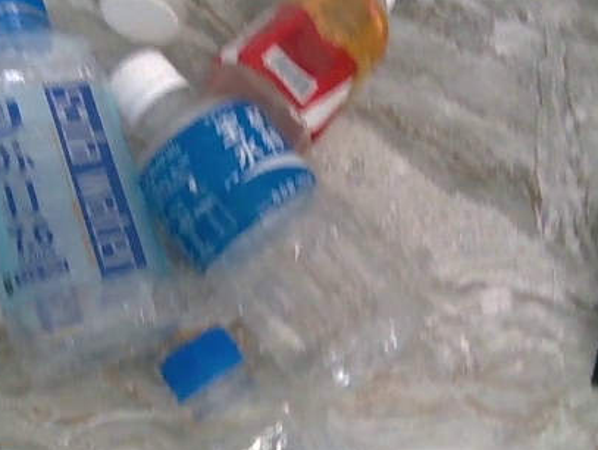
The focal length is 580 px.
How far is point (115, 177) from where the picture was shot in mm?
207

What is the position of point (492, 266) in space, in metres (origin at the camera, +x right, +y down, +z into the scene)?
(0.111, 0.024, 0.329)

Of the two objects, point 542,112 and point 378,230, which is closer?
point 378,230

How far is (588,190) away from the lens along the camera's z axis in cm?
38.5

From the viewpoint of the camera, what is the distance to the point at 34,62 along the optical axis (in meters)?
0.215

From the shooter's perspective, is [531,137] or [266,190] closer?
[266,190]

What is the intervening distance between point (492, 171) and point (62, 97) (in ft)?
0.830

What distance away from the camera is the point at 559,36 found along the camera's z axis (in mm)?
441

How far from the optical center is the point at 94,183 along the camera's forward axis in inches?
7.97

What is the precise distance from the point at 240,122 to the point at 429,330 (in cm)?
14.8

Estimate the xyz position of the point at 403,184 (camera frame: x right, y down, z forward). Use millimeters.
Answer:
(59, -22, 329)

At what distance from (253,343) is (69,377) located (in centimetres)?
7.8

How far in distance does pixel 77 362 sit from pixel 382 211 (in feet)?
0.583

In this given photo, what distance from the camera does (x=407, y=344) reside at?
0.290 m

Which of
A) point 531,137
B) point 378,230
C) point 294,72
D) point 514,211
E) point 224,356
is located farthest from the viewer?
point 531,137

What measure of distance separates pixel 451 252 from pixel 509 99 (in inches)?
5.23

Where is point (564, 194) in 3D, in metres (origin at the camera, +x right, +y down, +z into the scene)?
(0.173, -0.019, 0.375)

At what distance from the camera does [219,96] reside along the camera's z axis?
236 mm

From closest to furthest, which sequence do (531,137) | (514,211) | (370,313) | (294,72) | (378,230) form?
(294,72) < (370,313) < (378,230) < (514,211) < (531,137)

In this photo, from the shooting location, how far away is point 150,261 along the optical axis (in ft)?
0.655

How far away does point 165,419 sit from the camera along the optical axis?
231mm

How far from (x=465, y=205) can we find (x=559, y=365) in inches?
4.14

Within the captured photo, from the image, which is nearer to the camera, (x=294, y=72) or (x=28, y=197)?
(x=28, y=197)
